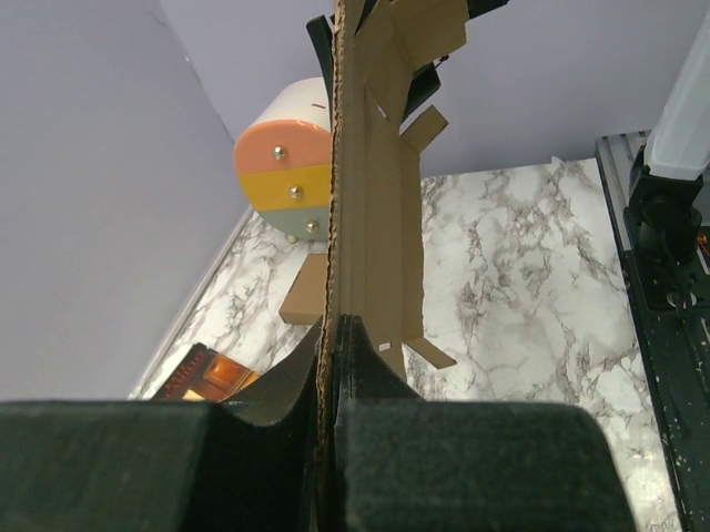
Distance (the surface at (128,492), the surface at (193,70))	101 cm
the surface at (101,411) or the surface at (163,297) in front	the surface at (101,411)
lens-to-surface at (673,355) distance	49 cm
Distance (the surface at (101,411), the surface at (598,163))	89 cm
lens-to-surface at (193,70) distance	88 cm
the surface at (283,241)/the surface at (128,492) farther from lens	the surface at (283,241)
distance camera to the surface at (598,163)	77 cm
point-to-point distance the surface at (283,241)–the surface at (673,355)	66 cm
